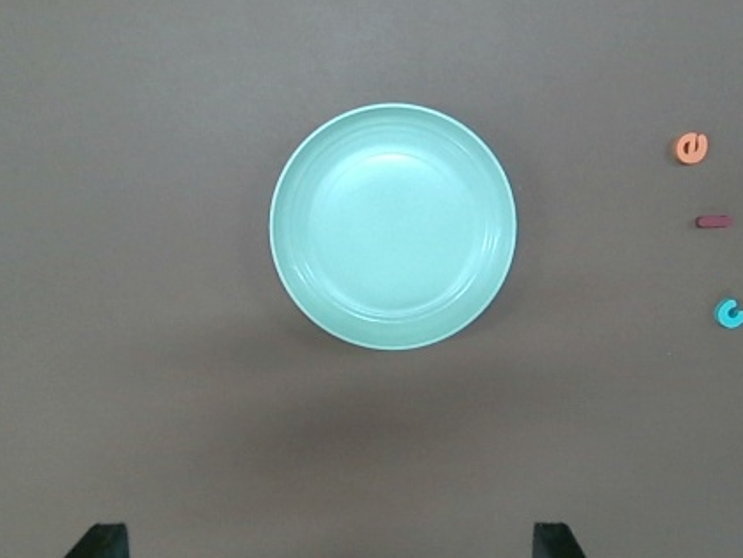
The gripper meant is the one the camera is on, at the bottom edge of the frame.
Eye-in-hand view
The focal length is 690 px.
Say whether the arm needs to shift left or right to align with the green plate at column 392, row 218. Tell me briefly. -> My answer: right.
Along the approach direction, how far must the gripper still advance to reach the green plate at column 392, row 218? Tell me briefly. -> Roughly 409 millimetres.
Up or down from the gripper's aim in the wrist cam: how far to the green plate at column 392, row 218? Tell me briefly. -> That's 78 millimetres up, gripper frame.
